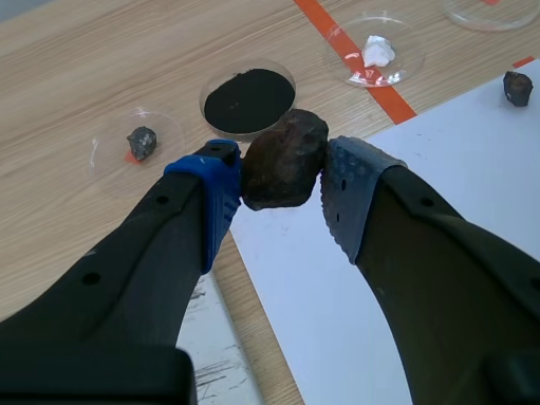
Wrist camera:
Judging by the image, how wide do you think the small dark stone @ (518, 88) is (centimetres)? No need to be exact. Something like 2 cm.
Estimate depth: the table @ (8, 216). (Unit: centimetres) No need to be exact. It's roughly 37 cm from the lens.
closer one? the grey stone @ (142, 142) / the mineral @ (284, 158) the mineral
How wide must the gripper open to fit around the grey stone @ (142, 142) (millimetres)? That'd be about 27 mm.
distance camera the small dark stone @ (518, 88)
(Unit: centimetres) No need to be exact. Approximately 32 cm.
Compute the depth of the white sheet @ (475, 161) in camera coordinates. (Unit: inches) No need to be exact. Maybe 12 in.
